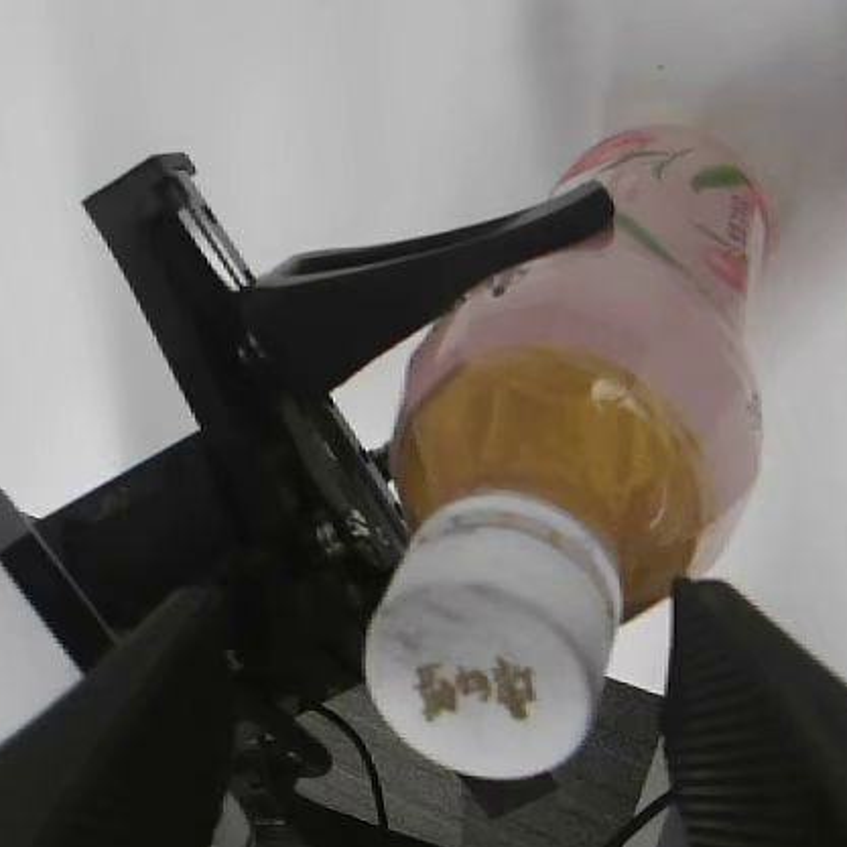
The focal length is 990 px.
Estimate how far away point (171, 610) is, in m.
0.11
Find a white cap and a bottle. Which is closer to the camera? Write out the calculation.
White cap: at (488, 644), depth ≈ 11.6 cm
Bottle: at (579, 441), depth ≈ 13.8 cm
Comparison: 11.6 < 13.8
Answer: white cap
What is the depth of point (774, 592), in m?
0.34
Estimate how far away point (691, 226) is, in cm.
21.5
